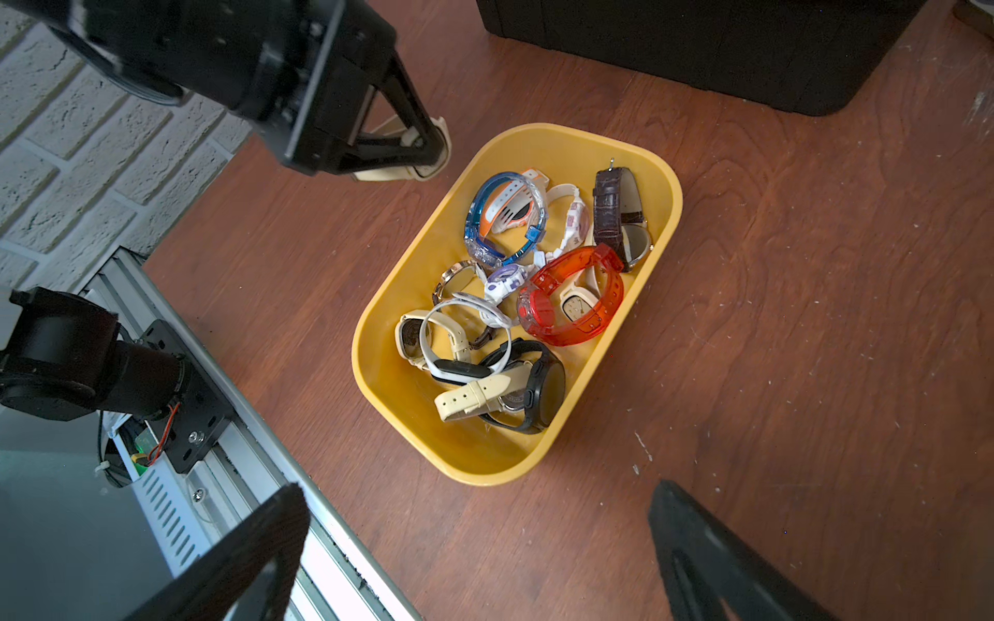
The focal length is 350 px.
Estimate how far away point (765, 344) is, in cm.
24.0
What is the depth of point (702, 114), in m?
0.32
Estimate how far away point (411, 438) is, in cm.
21.8
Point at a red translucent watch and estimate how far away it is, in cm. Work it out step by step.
Location: (536, 311)
Opposite edges: (528, 332), (622, 263)
Span in the image = √((622 − 528)² + (332 − 263)²) = 117 px
Real span ≈ 7.8 cm
Depth = focal length × real span / span in the image = 350 × 7.8 / 117 = 23.3 cm
